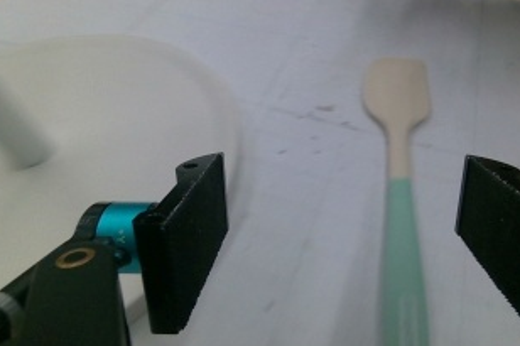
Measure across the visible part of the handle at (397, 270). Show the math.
Real size ≈ 1.7 cm
Edges: (384, 270), (421, 270)
Size in the image = 421 - 384 = 37 px
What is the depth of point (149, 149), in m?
0.196
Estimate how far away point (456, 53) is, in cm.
27.5
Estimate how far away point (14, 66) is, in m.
0.240
